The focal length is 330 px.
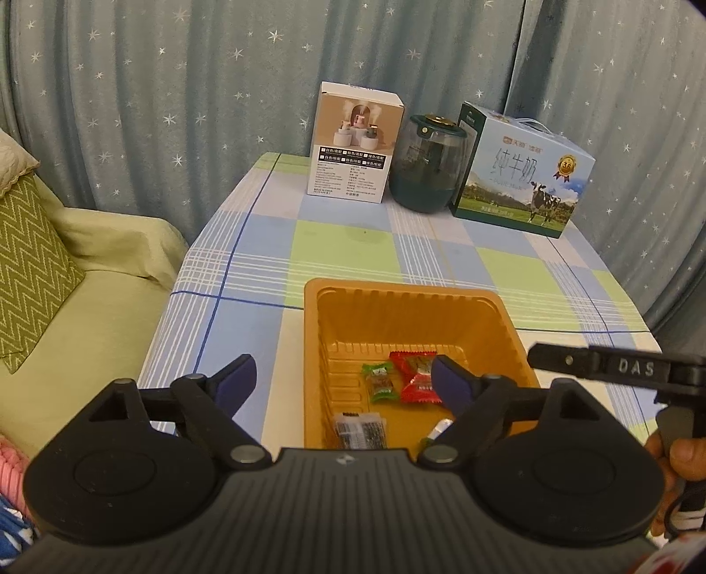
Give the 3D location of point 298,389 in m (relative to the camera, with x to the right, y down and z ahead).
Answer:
(-0.044, 0.103, 0.298)

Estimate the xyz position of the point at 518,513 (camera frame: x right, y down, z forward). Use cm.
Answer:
(2.9, 3.9, 3.9)

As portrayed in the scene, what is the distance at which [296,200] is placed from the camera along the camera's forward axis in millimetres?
539

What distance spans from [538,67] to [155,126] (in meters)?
0.926

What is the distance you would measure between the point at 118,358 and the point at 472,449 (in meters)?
0.778

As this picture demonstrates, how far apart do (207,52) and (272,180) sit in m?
0.373

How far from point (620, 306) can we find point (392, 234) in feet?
1.586

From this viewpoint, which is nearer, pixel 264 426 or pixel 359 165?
pixel 264 426

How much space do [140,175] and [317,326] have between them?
84.9cm

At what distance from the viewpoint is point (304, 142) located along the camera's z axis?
71.7cm

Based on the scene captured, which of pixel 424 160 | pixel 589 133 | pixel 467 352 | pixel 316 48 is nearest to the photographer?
pixel 467 352

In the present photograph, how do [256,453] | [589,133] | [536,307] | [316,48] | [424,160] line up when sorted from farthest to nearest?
[589,133], [316,48], [424,160], [536,307], [256,453]

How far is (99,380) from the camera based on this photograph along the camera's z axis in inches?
21.64

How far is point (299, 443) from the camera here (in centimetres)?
25.8

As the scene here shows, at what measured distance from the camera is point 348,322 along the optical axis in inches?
13.00

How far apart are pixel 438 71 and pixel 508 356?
0.638 meters

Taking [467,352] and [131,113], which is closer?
[467,352]

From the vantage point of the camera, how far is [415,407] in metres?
0.299

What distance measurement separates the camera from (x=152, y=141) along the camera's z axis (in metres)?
0.716

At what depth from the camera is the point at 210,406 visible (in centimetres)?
7.8

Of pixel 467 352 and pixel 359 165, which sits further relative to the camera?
pixel 359 165

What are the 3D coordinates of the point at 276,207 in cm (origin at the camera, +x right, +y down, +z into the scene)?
(-11.0, -11.6, 51.3)

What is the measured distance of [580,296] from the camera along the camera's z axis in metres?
0.478
